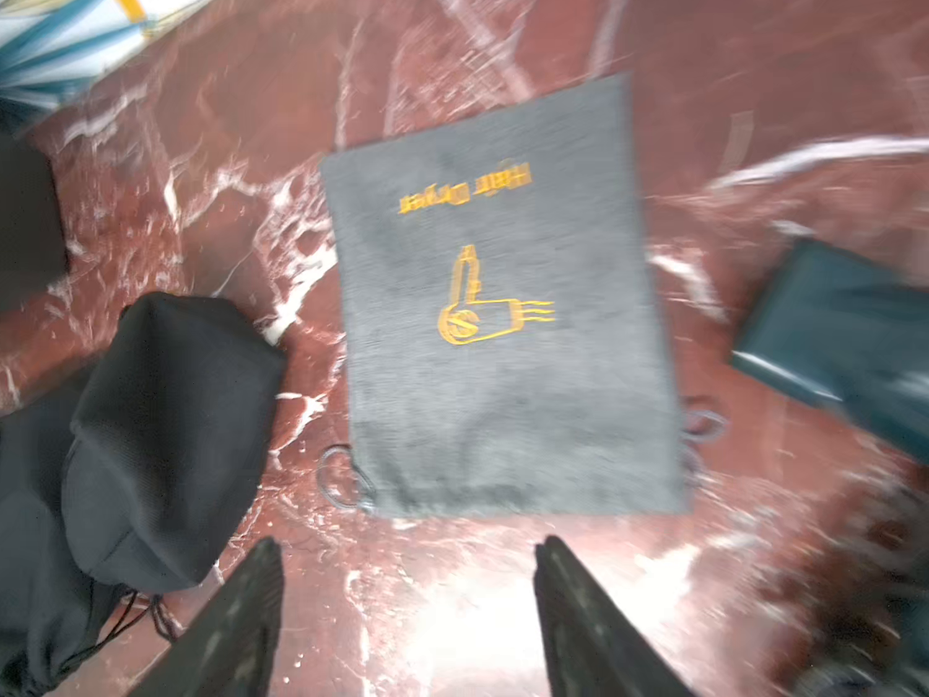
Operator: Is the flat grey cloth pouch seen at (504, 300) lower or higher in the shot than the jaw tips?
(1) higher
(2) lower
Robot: 1
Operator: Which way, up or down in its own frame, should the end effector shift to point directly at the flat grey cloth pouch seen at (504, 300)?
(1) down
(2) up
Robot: 1
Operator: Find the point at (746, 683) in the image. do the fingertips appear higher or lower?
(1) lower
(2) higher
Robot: 2
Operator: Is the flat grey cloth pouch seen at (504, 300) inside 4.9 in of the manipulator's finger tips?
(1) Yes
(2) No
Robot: 2
